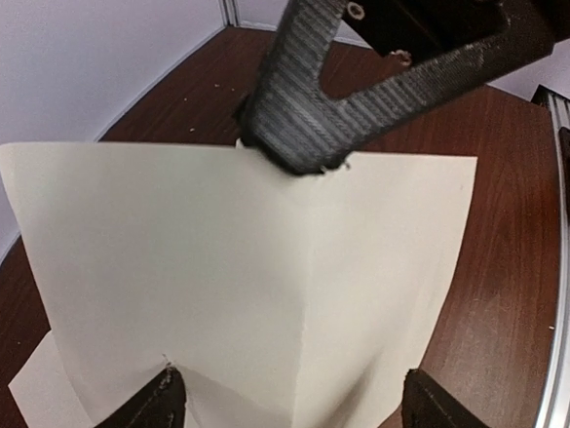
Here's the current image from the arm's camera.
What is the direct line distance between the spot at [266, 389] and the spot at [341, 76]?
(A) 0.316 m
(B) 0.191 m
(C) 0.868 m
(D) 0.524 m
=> D
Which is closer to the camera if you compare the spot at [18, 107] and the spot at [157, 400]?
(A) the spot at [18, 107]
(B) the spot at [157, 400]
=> B
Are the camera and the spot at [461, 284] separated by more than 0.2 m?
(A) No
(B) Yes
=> B
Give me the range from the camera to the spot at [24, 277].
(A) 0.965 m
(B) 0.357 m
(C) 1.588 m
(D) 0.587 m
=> B
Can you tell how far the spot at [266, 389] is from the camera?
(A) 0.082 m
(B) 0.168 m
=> A
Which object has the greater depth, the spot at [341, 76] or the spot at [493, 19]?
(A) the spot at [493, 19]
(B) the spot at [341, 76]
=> B
